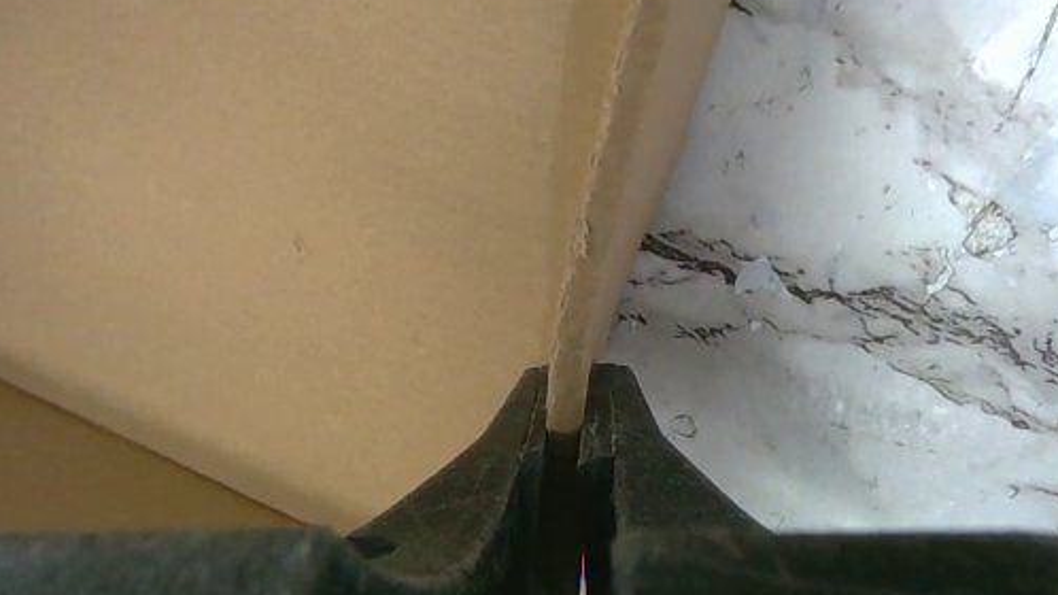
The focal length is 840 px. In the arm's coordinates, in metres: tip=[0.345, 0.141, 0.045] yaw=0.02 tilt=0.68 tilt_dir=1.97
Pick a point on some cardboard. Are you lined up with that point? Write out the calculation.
Cardboard: at (319, 60)
Where the gripper would land if lowered straight down: (619, 327)
Offset right in the image ≈ -0.060 m
Offset up in the image ≈ 0.055 m
Image right, in the arm's axes = (cos(yaw), sin(yaw)) = (cos(0.02), sin(0.02)) = (1.000, 0.020)
Image up, in the arm's axes = (-sin(yaw), cos(yaw)) = (-0.020, 1.000)
Move = offset right × image right + offset up × image up = -0.060 × (1.000, 0.020) + 0.055 × (-0.020, 1.000) = (-0.061, 0.054) m
Goal = tip + move = (0.345, 0.141) + (-0.061, 0.054) = (0.284, 0.195) m
Length of the move = √((-0.061)² + 0.054²) = 0.081 m
Lined up (within 0.02 m)? 0.081 ≥ 0.02, so no
